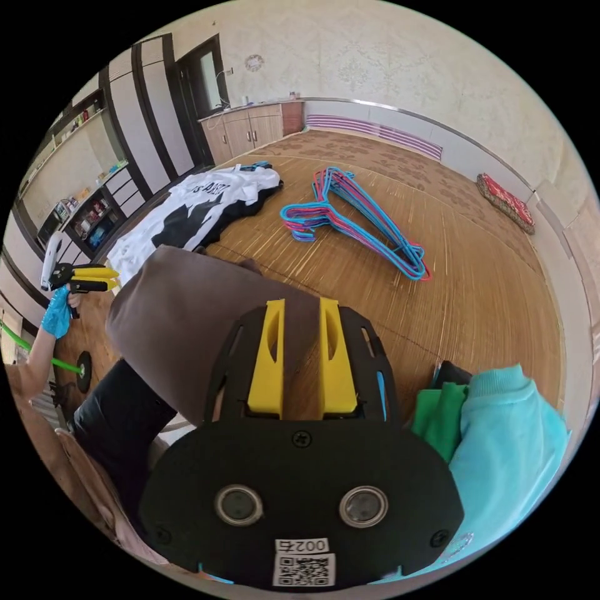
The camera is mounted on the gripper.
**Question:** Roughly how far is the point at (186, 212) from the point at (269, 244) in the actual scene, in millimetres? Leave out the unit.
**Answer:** 411

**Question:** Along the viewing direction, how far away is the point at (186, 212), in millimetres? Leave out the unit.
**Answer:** 527

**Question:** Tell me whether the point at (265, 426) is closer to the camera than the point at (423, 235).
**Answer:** Yes

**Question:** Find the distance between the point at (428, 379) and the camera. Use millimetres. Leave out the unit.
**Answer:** 271

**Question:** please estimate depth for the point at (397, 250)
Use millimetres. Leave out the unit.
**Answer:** 394

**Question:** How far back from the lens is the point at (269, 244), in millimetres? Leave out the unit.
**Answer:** 434

